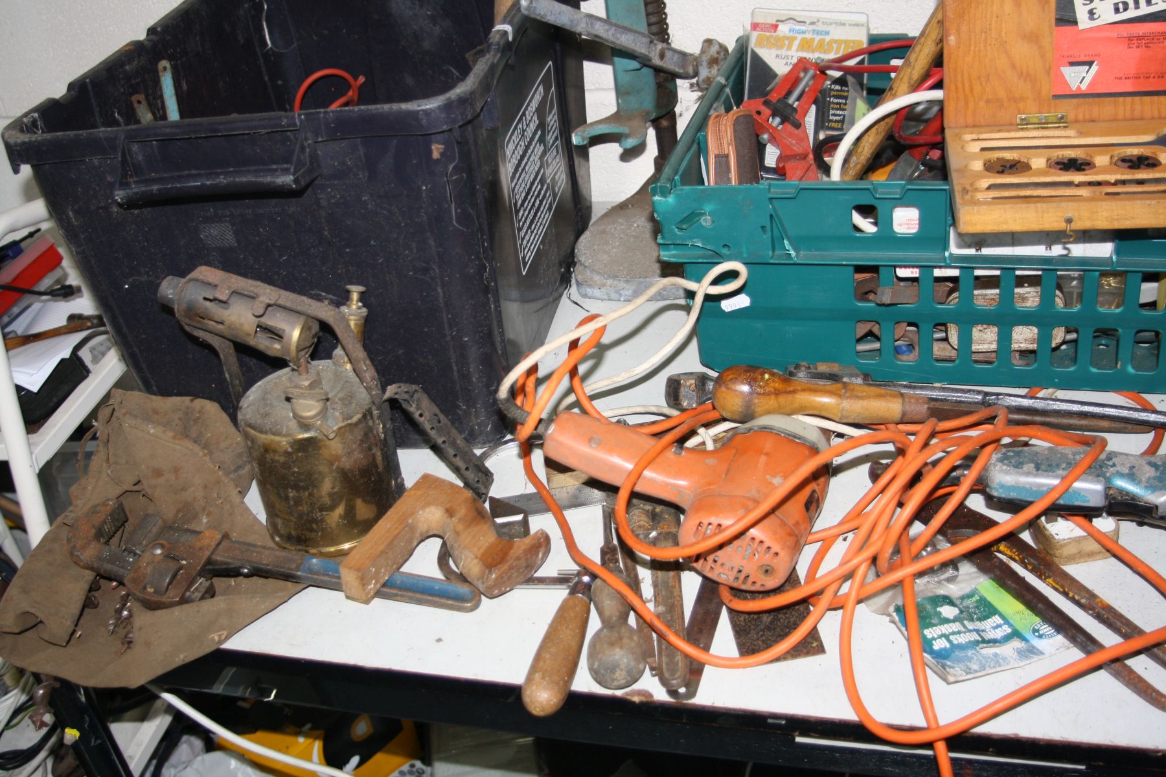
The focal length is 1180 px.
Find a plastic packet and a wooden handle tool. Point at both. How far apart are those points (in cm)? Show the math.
Plastic packet: pixel (970, 621), depth ≈ 89.1 cm
Wooden handle tool: pixel (810, 399), depth ≈ 99.7 cm
Offset across the image ≈ 19.5 cm
Depth offset = 99.7 - 89.1 = 10.6 cm
Distance = √(offset across the image² + depth offset²) = √(19.5² + 10.6²) = 22.2 cm
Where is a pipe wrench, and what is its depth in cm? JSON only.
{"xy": [216, 556], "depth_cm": 96.0}
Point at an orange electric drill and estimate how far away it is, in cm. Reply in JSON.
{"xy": [712, 487], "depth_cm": 91.4}
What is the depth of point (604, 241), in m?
1.34
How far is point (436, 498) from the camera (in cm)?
97.9
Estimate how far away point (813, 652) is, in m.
0.88
